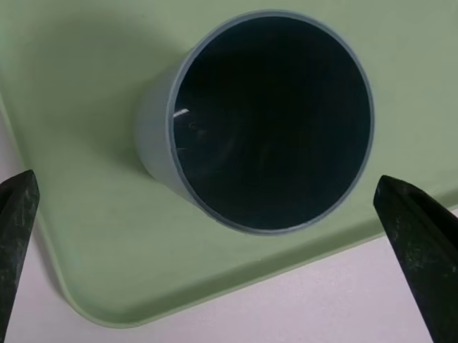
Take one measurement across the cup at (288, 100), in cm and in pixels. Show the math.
Real size ≈ 7.2 cm
Opposite edges: (189, 201), (345, 44)
Size in pixels = sqrt((345 - 189)^2 + (201 - 44)^2) = 221 px
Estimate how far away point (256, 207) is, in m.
0.18
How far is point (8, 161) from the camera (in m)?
0.23
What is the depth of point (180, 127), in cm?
24.0
